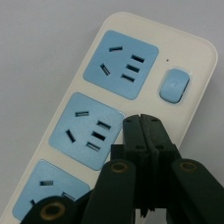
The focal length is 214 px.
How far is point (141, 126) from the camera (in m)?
0.092
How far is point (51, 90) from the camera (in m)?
0.159
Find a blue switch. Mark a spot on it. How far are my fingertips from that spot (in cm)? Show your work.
Where the fingertips would meet: pixel (141, 132), depth ~ 11.4 cm
Blue switch: pixel (173, 84), depth ~ 11.4 cm
Forward = object depth - fingertip depth = 11.4 - 11.4 = 0.0 cm
Right of the fingertips ~ 1.7 cm
Down from the fingertips ~ -2.5 cm
Total distance = sqrt(forward**2 + right**2 + down**2) = sqrt(0.0**2 + 1.7**2 + (-2.5)**2) = 3.0 cm
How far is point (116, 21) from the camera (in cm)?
12.8
